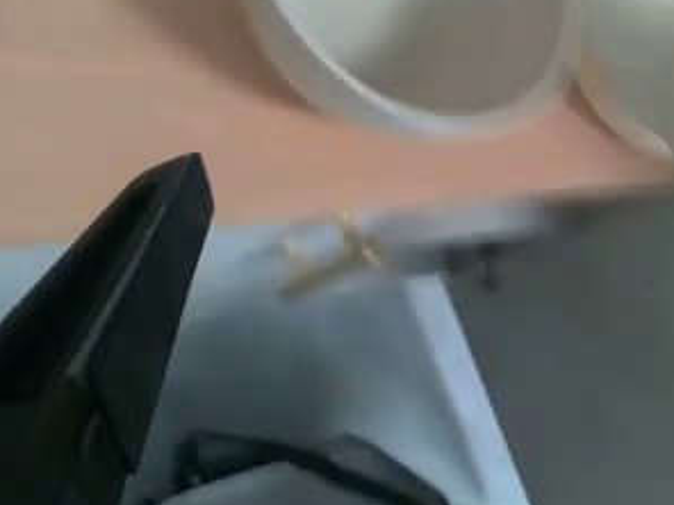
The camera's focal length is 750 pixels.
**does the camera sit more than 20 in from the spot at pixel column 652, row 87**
no

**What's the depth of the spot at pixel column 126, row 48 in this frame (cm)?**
The camera is 29.4 cm from the spot at pixel column 126, row 48.

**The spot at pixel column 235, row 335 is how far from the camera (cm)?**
It's roughly 107.4 cm from the lens.

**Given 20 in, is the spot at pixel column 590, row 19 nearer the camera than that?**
yes

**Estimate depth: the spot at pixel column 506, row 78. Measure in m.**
About 0.300 m from the camera.

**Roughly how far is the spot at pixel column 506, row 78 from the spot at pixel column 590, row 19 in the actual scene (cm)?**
~11.2 cm

